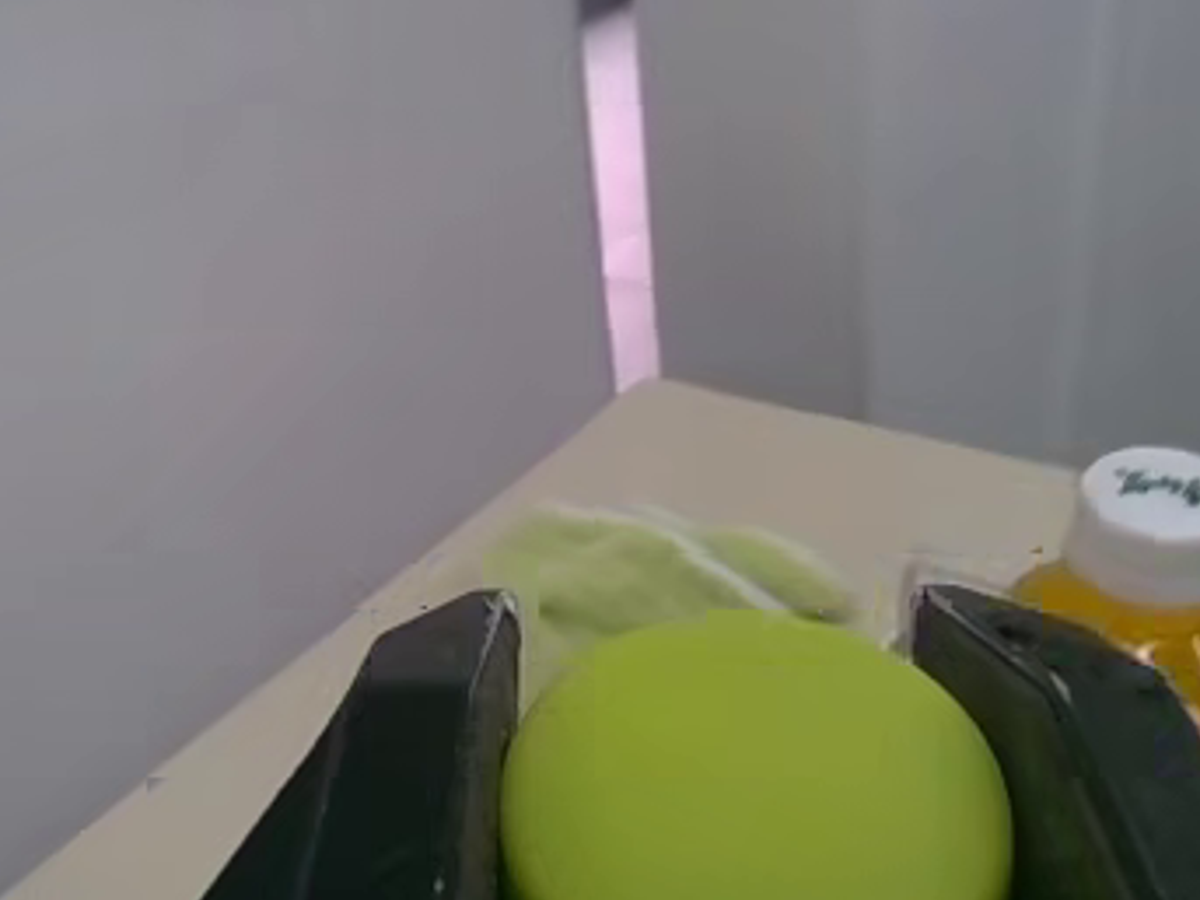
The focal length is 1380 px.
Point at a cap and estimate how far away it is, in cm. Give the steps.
Location: (1159, 530)
Edges: (1141, 604), (1175, 450)
Size in pixels = sqrt((1175 - 1141)^2 + (604 - 450)^2) = 158 px
Physical size: about 3.0 cm
Depth = focal length * physical size / size in pixels = 1380 * 3.0 / 158 = 26.2 cm
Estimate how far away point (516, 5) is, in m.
0.87
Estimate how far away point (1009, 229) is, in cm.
97.2
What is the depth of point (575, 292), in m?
1.00
